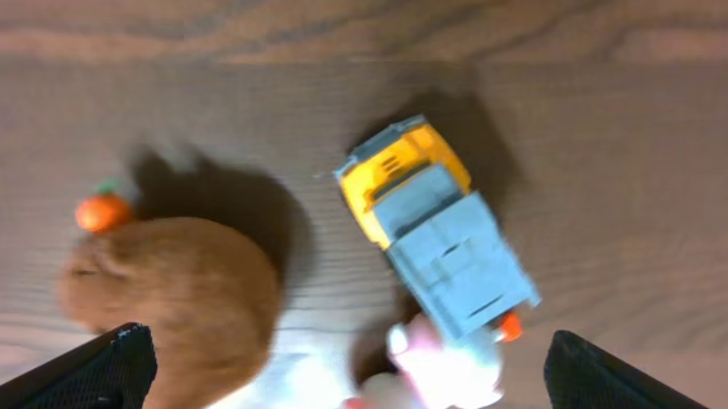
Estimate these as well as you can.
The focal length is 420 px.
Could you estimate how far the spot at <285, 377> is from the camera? About 271 mm
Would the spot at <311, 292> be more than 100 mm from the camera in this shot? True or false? True
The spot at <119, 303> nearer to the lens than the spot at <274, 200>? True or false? True
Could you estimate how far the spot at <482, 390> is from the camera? About 226 mm
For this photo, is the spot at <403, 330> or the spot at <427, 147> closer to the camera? The spot at <427, 147>
